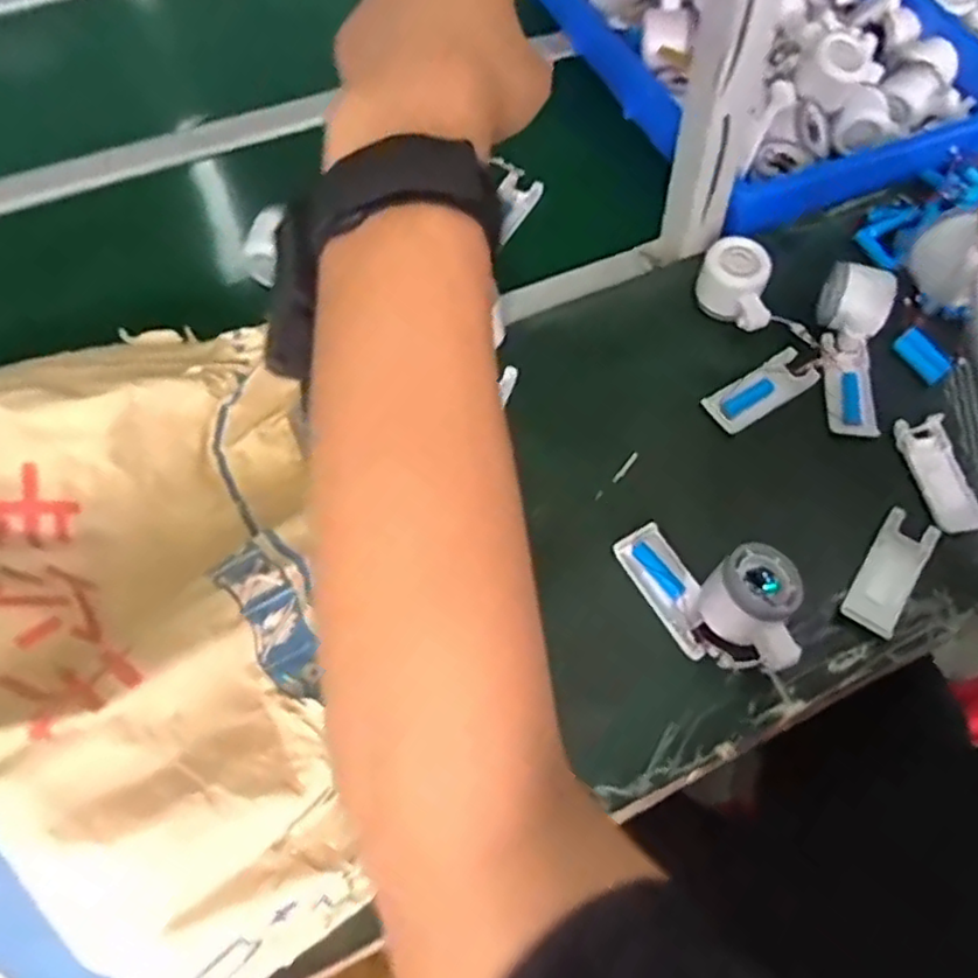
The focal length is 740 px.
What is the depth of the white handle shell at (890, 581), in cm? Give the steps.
Edges: (931, 525), (875, 634)
True size ≈ 9.4 cm
Size in the image = √((931 − 875)² + (634 − 525)²) = 123 px
Depth = focal length × true size / size in the image = 740 × 9.4 / 123 = 56.6 cm
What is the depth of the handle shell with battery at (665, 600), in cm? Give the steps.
Edges: (623, 537), (706, 655)
True size ≈ 10.8 cm
Size in the image = √((706 − 623)² + (655 − 537)²) = 144 px
Depth = focal length × true size / size in the image = 740 × 10.8 / 144 = 55.5 cm
